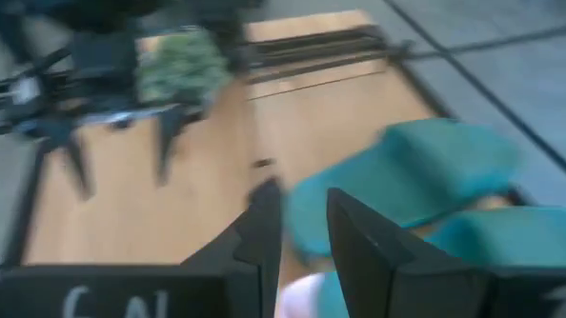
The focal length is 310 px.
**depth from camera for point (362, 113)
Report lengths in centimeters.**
61.5 cm

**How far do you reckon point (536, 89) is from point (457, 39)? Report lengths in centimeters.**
63.4 cm

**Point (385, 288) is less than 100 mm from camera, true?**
Yes

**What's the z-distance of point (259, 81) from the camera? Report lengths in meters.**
0.658 m

